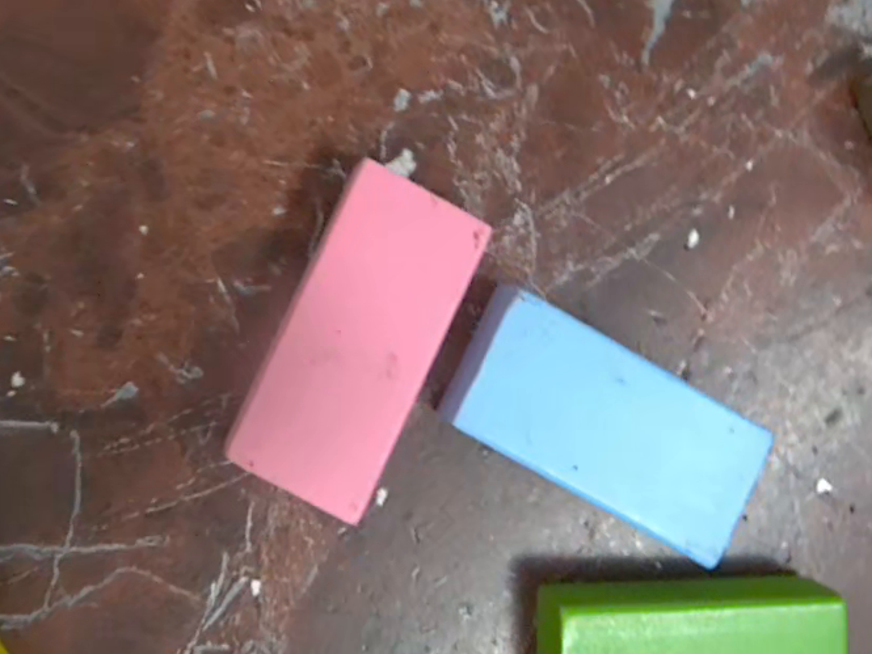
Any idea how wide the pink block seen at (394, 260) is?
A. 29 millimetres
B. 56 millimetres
A
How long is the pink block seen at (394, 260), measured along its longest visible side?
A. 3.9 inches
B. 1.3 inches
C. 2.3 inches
C
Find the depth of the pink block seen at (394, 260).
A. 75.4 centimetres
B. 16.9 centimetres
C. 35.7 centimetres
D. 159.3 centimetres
B
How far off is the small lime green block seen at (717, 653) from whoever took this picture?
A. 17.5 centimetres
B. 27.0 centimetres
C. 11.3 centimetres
A
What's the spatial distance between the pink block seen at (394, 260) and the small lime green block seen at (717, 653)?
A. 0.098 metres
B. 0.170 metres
A
